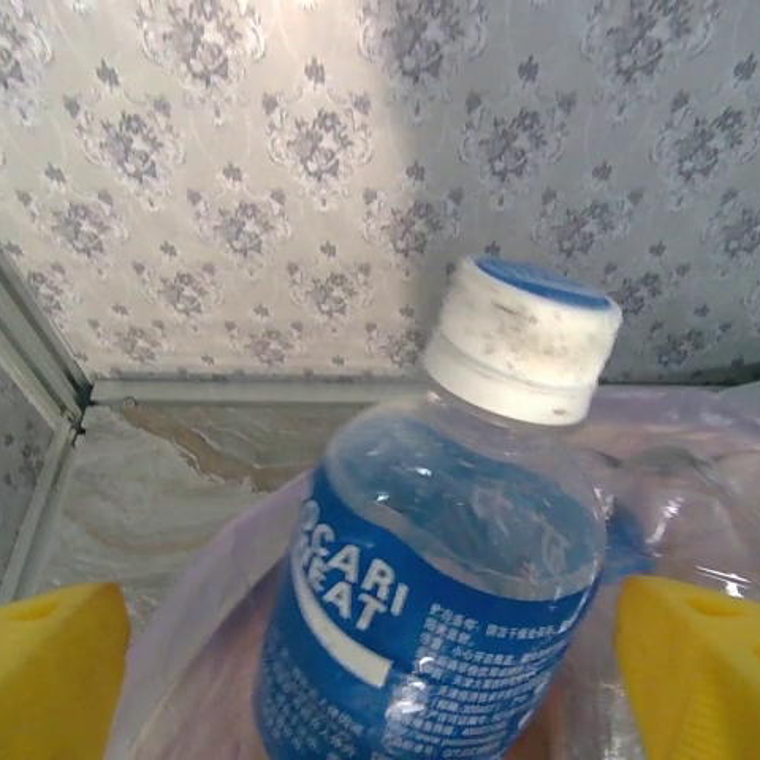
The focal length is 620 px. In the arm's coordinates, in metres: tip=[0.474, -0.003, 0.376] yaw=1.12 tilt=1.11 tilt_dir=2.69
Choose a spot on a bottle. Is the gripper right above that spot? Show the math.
Bottle: pixel (440, 562)
Spot straight below the gripper: (369, 646)
Error right in the image ≈ 0.013 m
Error up in the image ≈ 0.011 m
Image right, in the arm's axes = (cos(yaw), sin(yaw)) = (cos(1.12), sin(1.12)) = (0.436, 0.900)
Image up, in the arm's axes = (-sin(yaw), cos(yaw)) = (-0.900, 0.436)
Move = error right · image right + error up · image up = 0.013 · (0.436, 0.900) + 0.011 · (-0.900, 0.436) = (-0.004, 0.016) m
New position = tip + move = (0.474, -0.003) + (-0.004, 0.016) = (0.470, 0.013) m
Distance to move = √((-0.004)² + 0.016²) = 0.016 m
Lined up (within 0.02 m)? 0.016 < 0.02, so yes
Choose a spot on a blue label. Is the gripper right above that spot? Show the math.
Blue label: pixel (395, 661)
Spot straight below the gripper: (369, 646)
Error right in the image ≈ 0.005 m
Error up in the image ≈ -0.002 m
Image right, in the arm's axes = (cos(yaw), sin(yaw)) = (cos(1.12), sin(1.12)) = (0.436, 0.900)
Image up, in the arm's axes = (-sin(yaw), cos(yaw)) = (-0.900, 0.436)
Move = error right · image right + error up · image up = 0.005 · (0.436, 0.900) + (-0.002) · (-0.900, 0.436) = (0.004, 0.004) m
New position = tip + move = (0.474, -0.003) + (0.004, 0.004) = (0.478, 0.001) m
Distance to move = √(0.004² + 0.004²) = 0.006 m
Lined up (within 0.02 m)? 0.006 < 0.02, so yes
